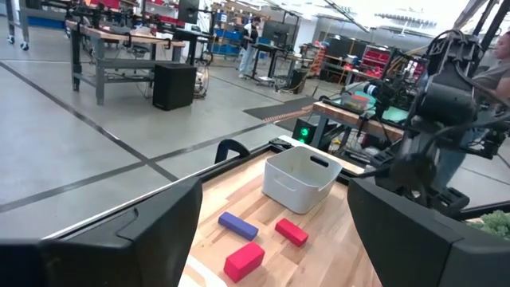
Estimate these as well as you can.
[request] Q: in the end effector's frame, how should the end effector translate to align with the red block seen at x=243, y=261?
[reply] left by 31 millimetres; down by 243 millimetres
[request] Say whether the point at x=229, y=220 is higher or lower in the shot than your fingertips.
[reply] lower
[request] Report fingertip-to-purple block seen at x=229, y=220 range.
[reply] 402 millimetres
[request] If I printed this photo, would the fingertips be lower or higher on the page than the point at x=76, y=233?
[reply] higher
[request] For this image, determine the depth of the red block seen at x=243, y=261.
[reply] 390 millimetres
